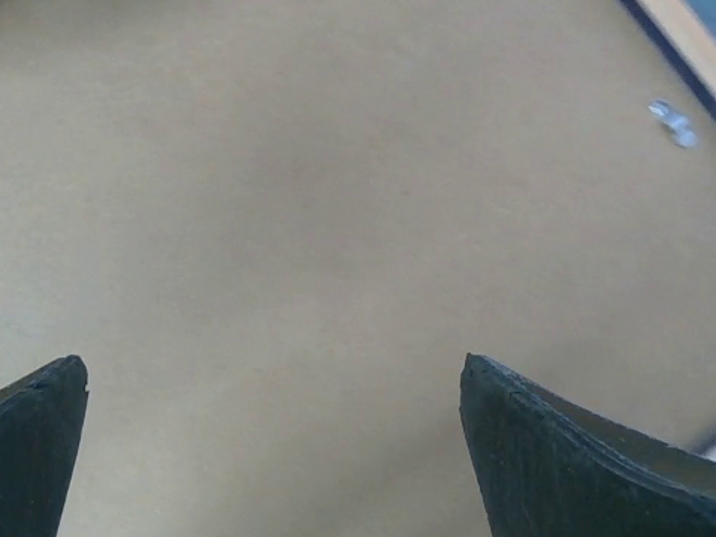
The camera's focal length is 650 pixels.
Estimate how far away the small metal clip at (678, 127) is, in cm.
26.9
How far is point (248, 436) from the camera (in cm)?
24.1
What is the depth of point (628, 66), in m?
0.265
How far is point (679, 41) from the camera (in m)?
0.261
